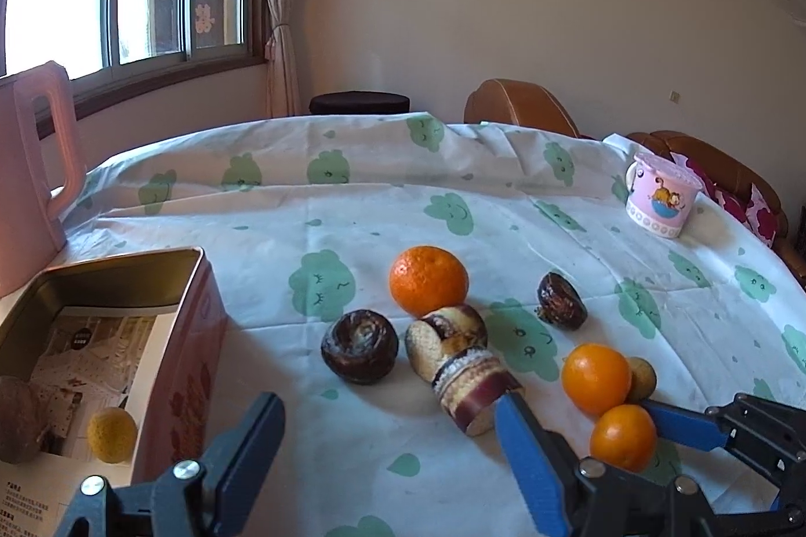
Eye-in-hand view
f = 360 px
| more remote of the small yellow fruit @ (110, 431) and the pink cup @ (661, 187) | the pink cup |
